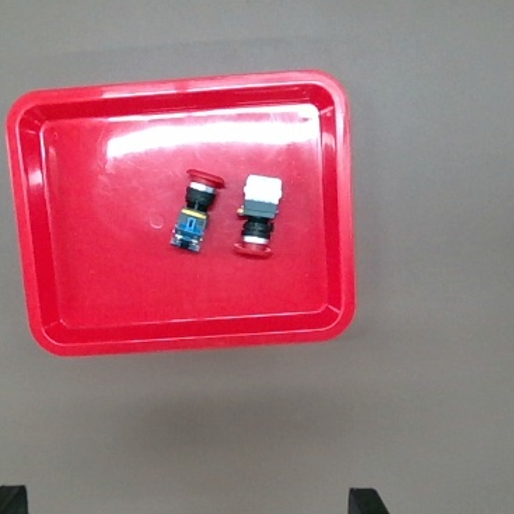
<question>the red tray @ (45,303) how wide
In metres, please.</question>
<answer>0.333</answer>
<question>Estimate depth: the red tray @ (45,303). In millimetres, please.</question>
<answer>559</answer>
